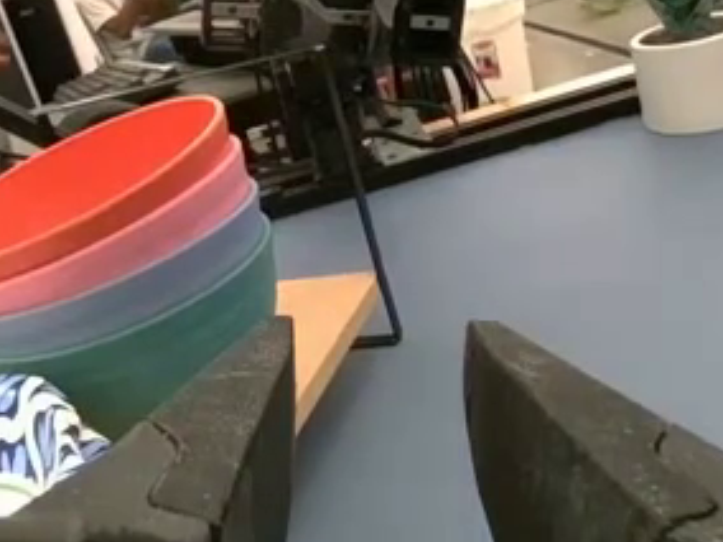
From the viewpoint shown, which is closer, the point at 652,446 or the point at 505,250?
the point at 652,446

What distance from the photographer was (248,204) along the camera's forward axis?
14.38 inches

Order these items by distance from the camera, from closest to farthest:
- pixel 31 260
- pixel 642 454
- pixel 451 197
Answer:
pixel 642 454 < pixel 31 260 < pixel 451 197

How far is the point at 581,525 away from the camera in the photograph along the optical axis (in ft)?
0.254

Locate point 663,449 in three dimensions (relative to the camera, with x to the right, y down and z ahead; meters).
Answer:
(0.025, 0.015, 0.072)

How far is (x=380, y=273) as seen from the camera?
58.5 centimetres

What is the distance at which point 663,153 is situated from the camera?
2.267 ft

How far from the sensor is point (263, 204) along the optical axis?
78.4cm

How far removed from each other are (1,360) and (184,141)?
14.0 cm

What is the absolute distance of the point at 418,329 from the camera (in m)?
0.512

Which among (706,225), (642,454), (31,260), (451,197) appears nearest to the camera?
(642,454)

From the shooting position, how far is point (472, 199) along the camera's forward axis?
2.305 feet

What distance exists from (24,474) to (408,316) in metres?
0.289

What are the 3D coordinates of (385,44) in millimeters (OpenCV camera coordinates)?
(17, -166, 592)

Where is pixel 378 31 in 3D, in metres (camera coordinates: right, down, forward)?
(0.011, -0.173, 0.584)

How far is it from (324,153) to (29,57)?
128.3 cm

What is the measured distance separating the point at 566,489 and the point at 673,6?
2.361 feet

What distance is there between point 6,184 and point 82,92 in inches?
39.96

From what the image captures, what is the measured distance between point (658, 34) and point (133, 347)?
593 mm

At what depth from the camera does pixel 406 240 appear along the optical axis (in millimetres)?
653

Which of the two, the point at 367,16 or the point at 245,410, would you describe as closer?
the point at 245,410

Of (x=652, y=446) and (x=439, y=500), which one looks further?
(x=439, y=500)

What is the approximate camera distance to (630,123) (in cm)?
78.2
